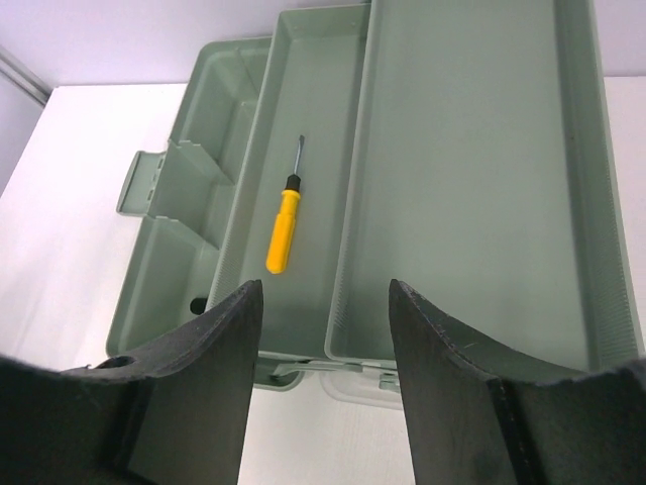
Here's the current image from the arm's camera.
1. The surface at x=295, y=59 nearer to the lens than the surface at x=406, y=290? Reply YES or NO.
NO
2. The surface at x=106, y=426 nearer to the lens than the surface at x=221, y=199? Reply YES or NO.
YES
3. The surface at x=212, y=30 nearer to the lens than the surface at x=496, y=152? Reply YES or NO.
NO
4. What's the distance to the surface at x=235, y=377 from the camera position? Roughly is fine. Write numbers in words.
eleven centimetres
